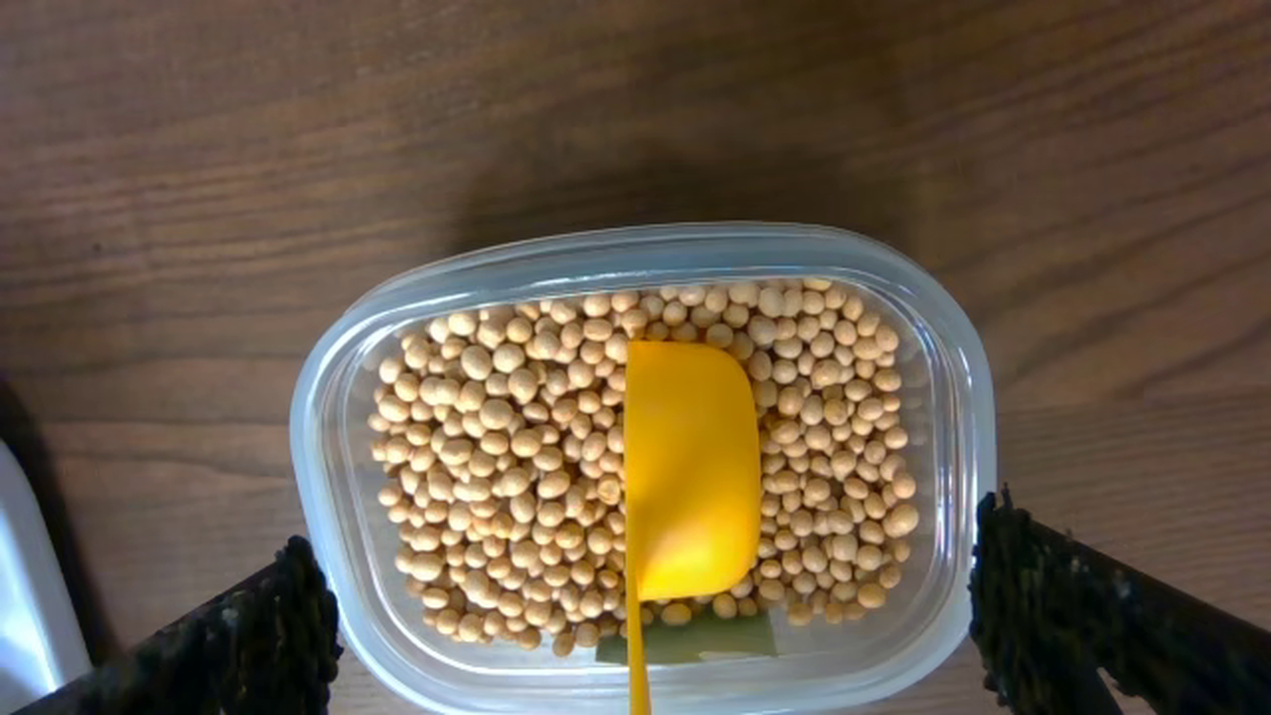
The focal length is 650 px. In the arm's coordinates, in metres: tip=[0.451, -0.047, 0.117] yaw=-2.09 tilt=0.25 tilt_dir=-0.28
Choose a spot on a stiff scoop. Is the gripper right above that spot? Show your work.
Stiff scoop: pixel (692, 467)
Where the gripper would land: (644, 462)
Offset right in the picture ≈ 0.011 m
Offset up in the picture ≈ -0.001 m
Picture right, in the arm's axes = (cos(yaw), sin(yaw)) = (cos(-2.09), sin(-2.09)) = (-0.496, -0.868)
Picture up, in the arm's axes = (-sin(yaw), cos(yaw)) = (0.868, -0.496)
Move = offset right × picture right + offset up × picture up = 0.011 × (-0.496, -0.868) + (-0.001) × (0.868, -0.496) = (-0.006, -0.009) m
Target = tip + move = (0.451, -0.047) + (-0.006, -0.009) = (0.445, -0.056) m
Distance to move = √((-0.006)² + (-0.009)²) = 0.011 m
Lined up (within 0.02 m)? 0.011 < 0.02, so yes
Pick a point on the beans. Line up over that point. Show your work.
Beans: pixel (497, 457)
Where the gripper would land: (644, 462)
Offset right in the picture ≈ -0.038 m
Offset up in the picture ≈ -0.004 m
Picture right, in the arm's axes = (cos(yaw), sin(yaw)) = (cos(-2.09), sin(-2.09)) = (-0.496, -0.868)
Picture up, in the arm's axes = (-sin(yaw), cos(yaw)) = (0.868, -0.496)
Move = offset right × picture right + offset up × picture up = -0.038 × (-0.496, -0.868) + (-0.004) × (0.868, -0.496) = (0.015, 0.035) m
Target = tip + move = (0.451, -0.047) + (0.015, 0.035) = (0.466, -0.012) m
Distance to move = √(0.015² + 0.035²) = 0.038 m
Lined up before the move (within 0.02 m)? 0.038 ≥ 0.02, so no
